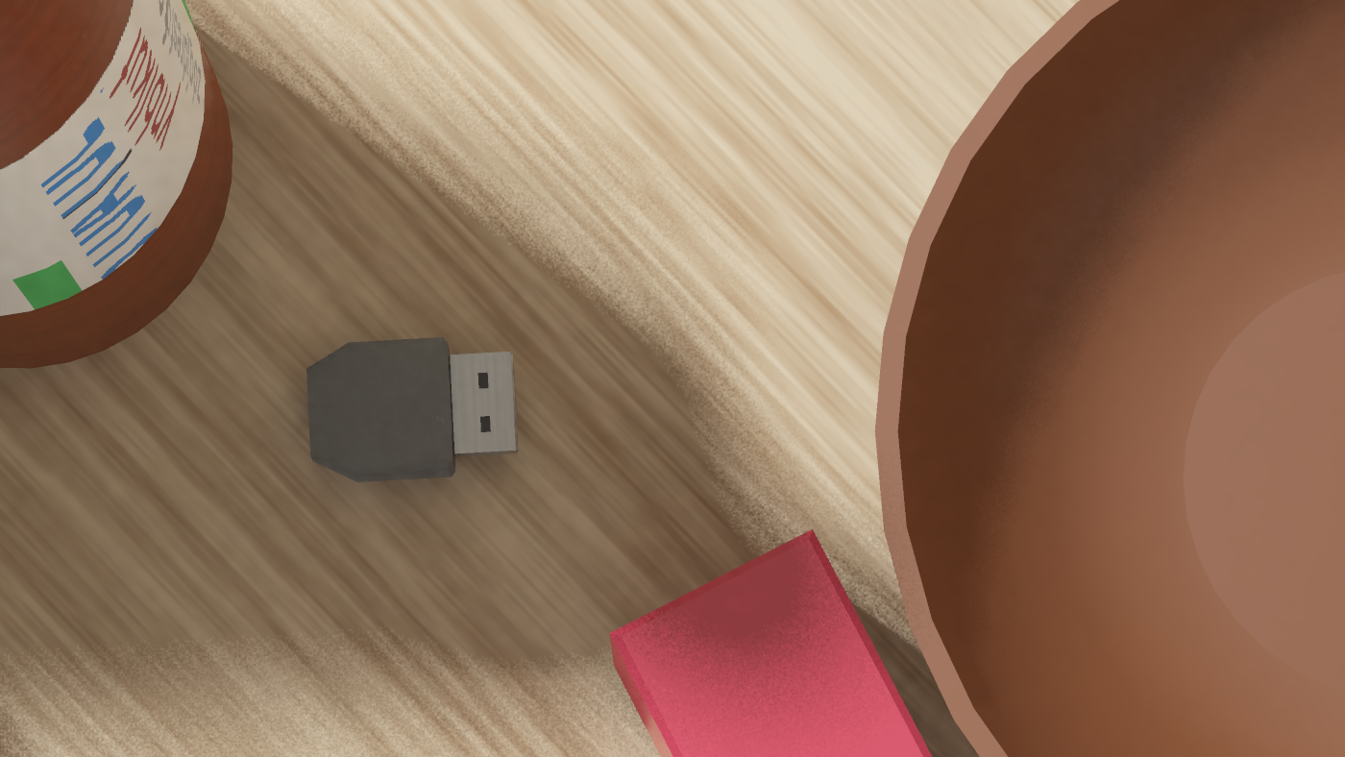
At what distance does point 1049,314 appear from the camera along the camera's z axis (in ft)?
2.10

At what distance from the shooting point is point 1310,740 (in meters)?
0.64

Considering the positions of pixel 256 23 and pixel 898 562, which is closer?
pixel 898 562

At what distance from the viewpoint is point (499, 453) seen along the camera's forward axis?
2.133 ft

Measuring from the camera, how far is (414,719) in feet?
2.13

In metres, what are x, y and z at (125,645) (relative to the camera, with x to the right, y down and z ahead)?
(-0.076, 0.037, 0.650)

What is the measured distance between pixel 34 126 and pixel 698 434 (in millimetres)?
146

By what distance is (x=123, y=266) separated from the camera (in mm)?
621

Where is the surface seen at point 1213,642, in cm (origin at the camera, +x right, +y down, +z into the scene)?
(7.5, 3.7, 64.6)

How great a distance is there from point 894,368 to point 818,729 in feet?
0.16

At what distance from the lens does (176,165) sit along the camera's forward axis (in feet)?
2.00

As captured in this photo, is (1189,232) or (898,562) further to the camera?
(1189,232)

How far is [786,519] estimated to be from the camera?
0.65 meters

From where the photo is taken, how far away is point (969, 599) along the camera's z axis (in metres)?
0.62

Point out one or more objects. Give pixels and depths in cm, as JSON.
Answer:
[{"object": "plug", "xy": [408, 408], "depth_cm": 64.7}]

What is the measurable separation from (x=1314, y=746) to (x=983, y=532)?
57mm

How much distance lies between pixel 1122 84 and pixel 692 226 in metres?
0.07
